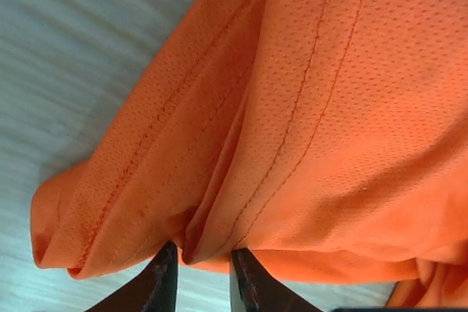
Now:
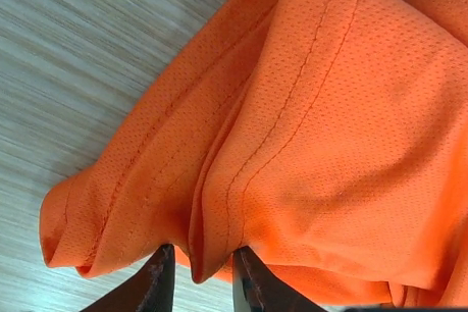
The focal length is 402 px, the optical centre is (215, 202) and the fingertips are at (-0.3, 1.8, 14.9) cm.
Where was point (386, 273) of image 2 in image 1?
[412, 253]
